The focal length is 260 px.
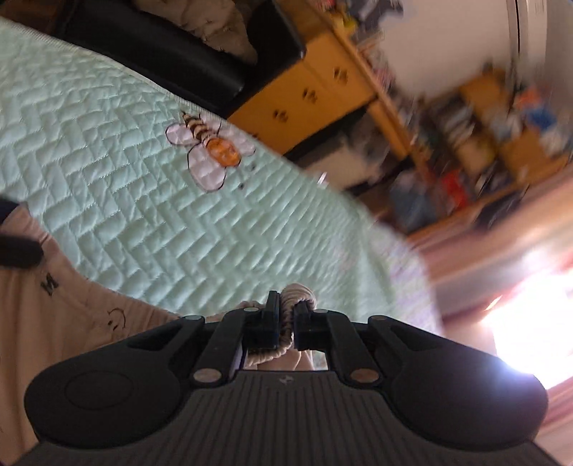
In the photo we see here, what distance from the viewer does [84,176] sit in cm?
16.6

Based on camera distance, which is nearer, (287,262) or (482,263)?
(287,262)

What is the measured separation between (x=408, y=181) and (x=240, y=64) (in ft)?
5.166

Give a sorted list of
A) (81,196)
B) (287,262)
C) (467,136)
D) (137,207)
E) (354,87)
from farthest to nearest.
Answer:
(467,136) → (354,87) → (287,262) → (137,207) → (81,196)

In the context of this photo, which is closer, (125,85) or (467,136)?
(125,85)

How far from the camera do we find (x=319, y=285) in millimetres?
387

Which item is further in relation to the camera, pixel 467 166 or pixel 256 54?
pixel 467 166

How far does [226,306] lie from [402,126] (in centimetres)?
138.8

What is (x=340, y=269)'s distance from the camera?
457 mm

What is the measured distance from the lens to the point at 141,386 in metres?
0.046

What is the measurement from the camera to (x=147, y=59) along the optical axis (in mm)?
519

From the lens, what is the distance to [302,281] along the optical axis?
1.169 ft

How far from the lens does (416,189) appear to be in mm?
1834

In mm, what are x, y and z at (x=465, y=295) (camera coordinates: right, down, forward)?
(1384, 484, 1693)

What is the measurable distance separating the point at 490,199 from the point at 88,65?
2092 millimetres

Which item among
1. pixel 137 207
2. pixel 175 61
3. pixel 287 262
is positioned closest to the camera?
pixel 137 207

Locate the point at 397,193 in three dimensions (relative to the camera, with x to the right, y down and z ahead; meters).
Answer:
(0.840, -0.299, 1.903)

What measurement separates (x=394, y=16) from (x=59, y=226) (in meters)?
1.701

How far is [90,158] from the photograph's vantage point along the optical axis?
172 mm

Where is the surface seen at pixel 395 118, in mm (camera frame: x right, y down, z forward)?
(555, -584, 1190)

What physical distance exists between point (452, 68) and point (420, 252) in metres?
1.506

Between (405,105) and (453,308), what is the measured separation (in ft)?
5.148

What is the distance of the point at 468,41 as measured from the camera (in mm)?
1208
